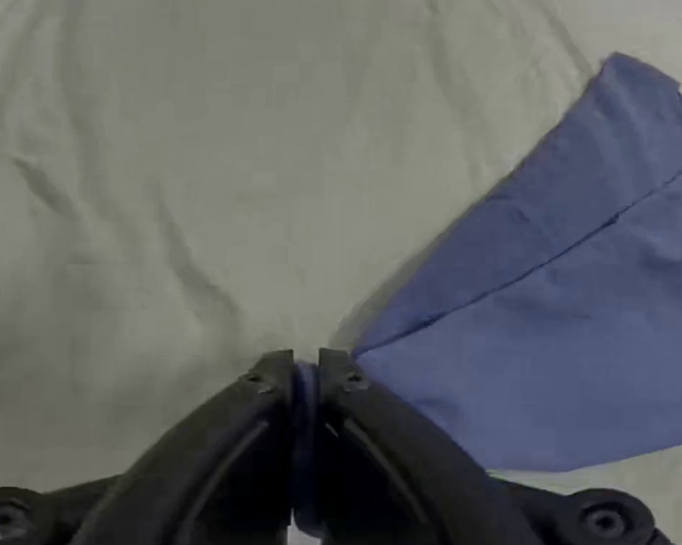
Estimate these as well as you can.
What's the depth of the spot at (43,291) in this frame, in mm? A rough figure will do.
129 mm.
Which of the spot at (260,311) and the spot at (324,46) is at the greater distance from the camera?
The spot at (324,46).
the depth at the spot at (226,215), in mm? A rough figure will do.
155 mm.
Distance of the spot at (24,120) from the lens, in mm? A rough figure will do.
140 mm.
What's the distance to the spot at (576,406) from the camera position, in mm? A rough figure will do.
155 mm.
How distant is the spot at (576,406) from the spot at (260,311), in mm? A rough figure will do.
135 mm.
